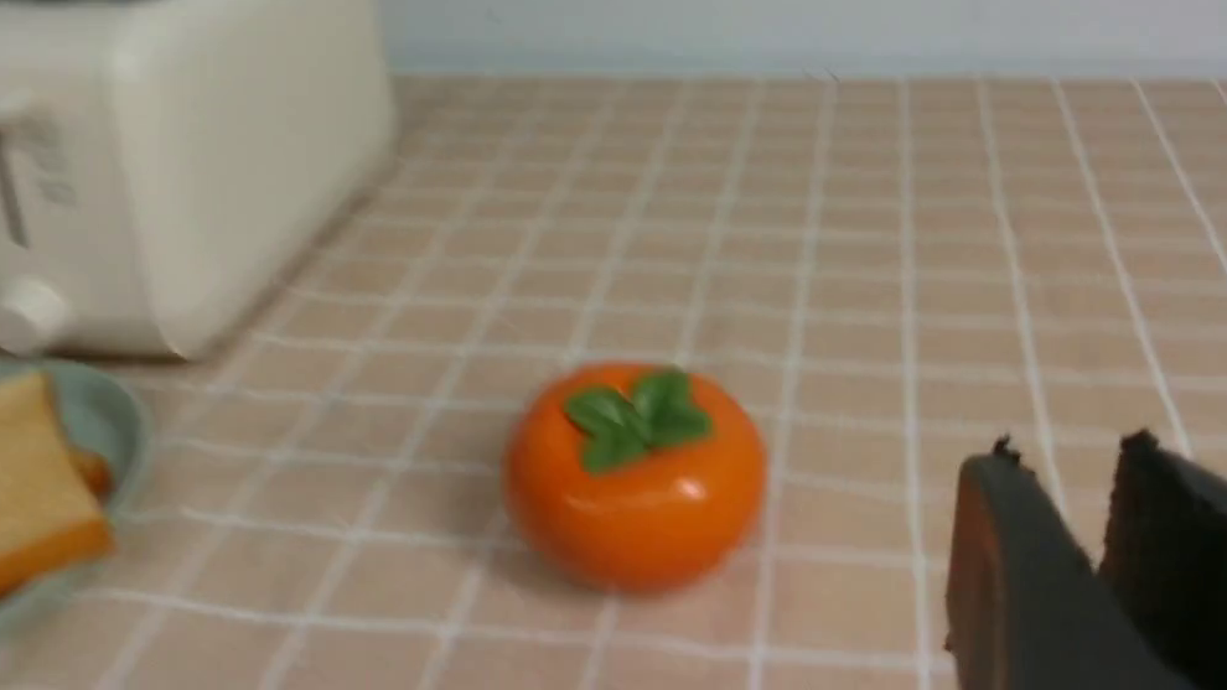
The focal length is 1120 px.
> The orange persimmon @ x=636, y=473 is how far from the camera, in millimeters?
336
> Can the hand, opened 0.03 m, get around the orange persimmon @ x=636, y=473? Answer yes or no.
No
